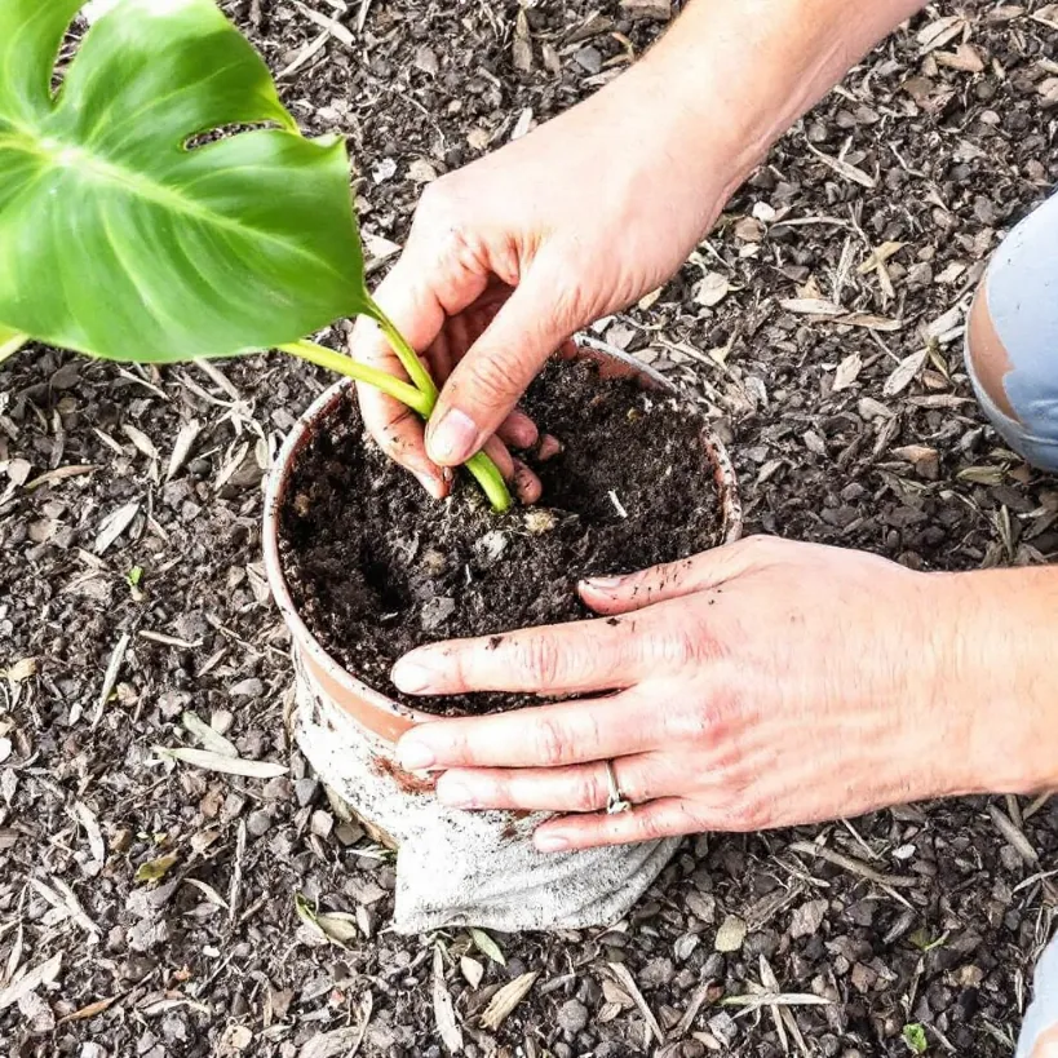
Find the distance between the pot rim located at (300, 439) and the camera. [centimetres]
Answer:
55.9 centimetres.
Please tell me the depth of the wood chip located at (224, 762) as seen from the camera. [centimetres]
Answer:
66.0 centimetres.
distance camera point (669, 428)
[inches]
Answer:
22.6 inches.
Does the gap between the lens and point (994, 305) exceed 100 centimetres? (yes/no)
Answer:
No.
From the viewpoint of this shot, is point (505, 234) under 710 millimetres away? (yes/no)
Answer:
Yes.
